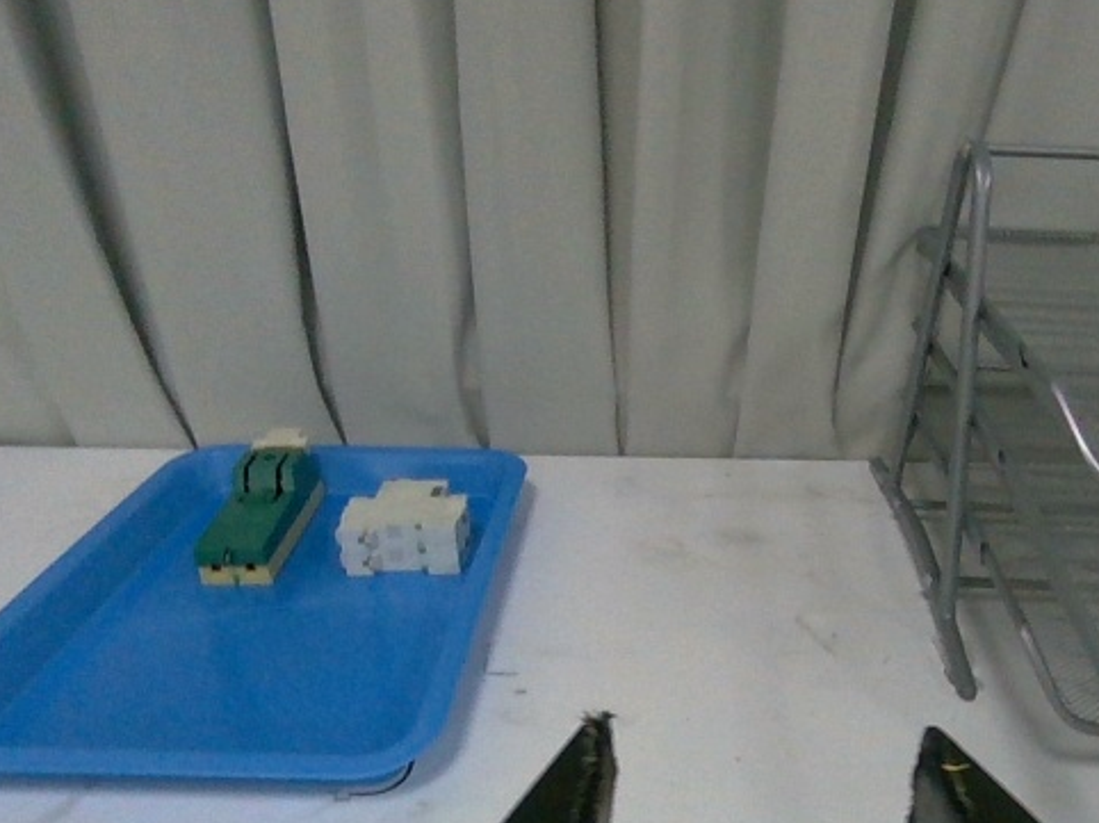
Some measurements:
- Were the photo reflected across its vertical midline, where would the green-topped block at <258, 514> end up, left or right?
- Right.
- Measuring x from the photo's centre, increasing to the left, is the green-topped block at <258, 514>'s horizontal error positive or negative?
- Positive.
